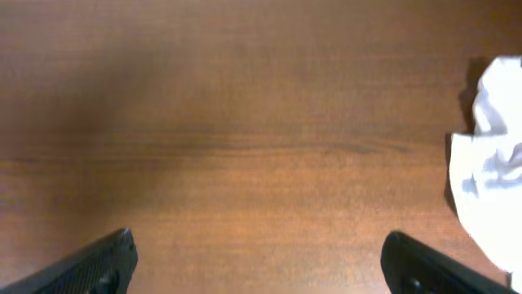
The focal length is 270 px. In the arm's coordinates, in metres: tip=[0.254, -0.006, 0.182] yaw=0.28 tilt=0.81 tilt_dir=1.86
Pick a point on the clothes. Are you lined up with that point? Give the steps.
Clothes: at (489, 180)
Spot straight below the gripper: (261, 249)
Offset right in the image ≈ 0.258 m
Offset up in the image ≈ 0.072 m
Image right, in the arm's axes = (cos(yaw), sin(yaw)) = (cos(0.28), sin(0.28)) = (0.961, 0.276)
Image up, in the arm's axes = (-sin(yaw), cos(yaw)) = (-0.276, 0.961)
Move = offset right * image right + offset up * image up = 0.258 * (0.961, 0.276) + 0.072 * (-0.276, 0.961) = (0.228, 0.140) m
New position = tip + move = (0.254, -0.006) + (0.228, 0.140) = (0.482, 0.134) m
Length of the move = sqrt(0.228^2 + 0.140^2) = 0.268 m
Lined up (within 0.02 m)? 0.268 >= 0.02, so no
